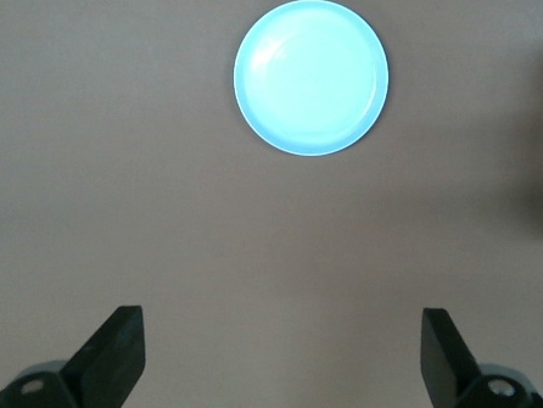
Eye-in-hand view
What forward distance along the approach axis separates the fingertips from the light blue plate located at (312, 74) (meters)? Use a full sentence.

Ignoring sideways offset, the light blue plate located at (312, 74) is ahead of the fingertips along the tool axis by 0.422 m.

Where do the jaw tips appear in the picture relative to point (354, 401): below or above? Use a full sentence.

In the picture, the jaw tips are above point (354, 401).

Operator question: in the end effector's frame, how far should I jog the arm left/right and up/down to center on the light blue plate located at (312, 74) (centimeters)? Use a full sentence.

Aligning the claw with the light blue plate located at (312, 74) in the gripper's frame takes 1.0 cm right and 12.5 cm up.

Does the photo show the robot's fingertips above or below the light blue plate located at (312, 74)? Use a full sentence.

The robot's fingertips appear below the light blue plate located at (312, 74) in the photo.

